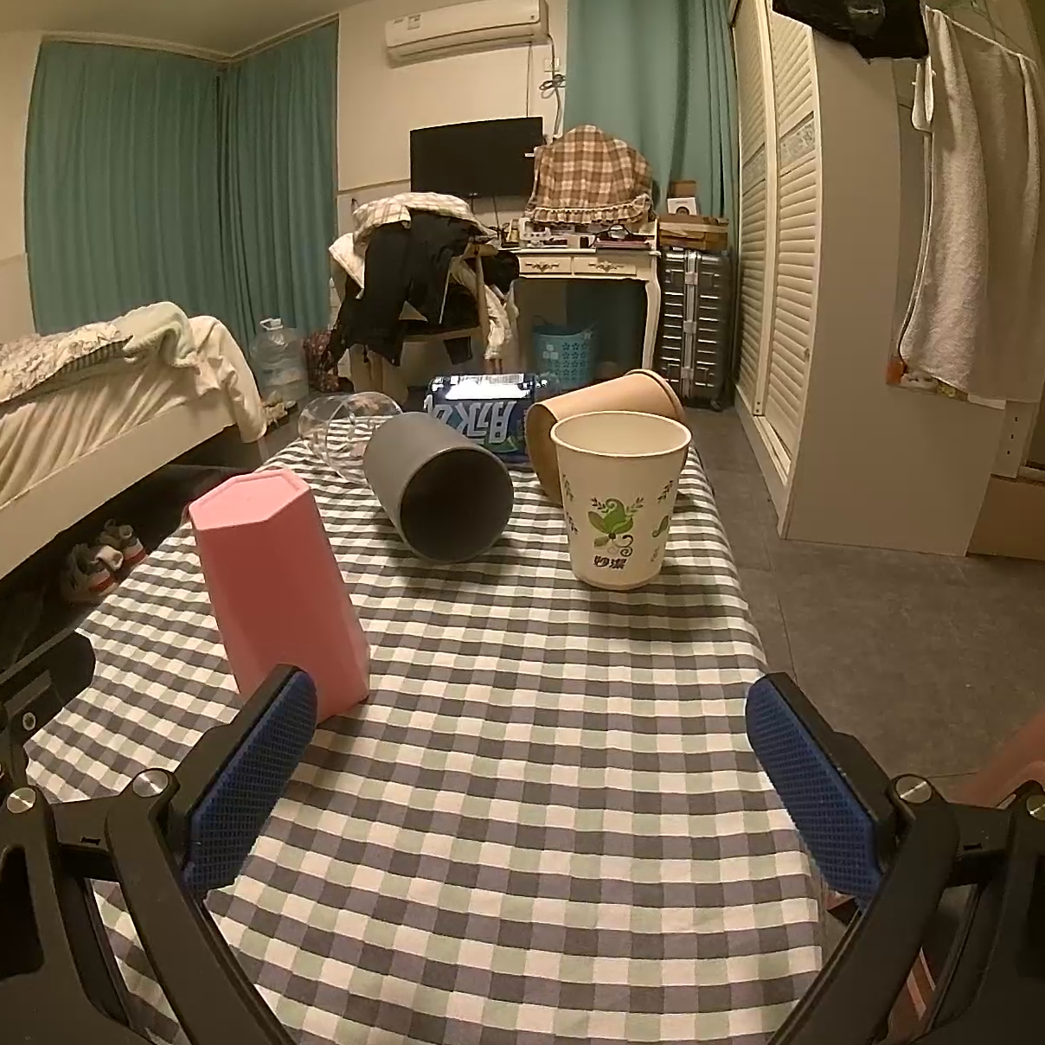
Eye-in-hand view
the white cup at (x=618, y=460) real-world length ... 9.9 centimetres
the white cup at (x=618, y=460) width ... 5.7 centimetres
